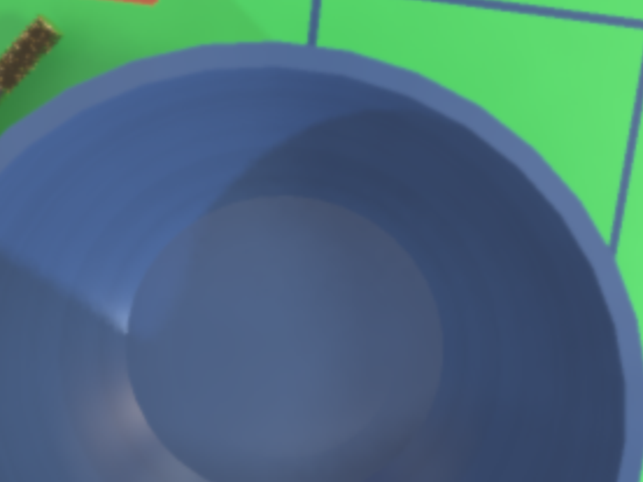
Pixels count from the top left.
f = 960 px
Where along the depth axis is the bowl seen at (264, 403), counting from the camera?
about 0.160m

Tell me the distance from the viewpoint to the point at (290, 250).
about 0.156m

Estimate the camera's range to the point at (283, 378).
about 0.160m

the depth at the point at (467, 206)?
about 0.141m

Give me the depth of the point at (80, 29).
about 0.154m

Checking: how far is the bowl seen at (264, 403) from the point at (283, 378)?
about 0.005m

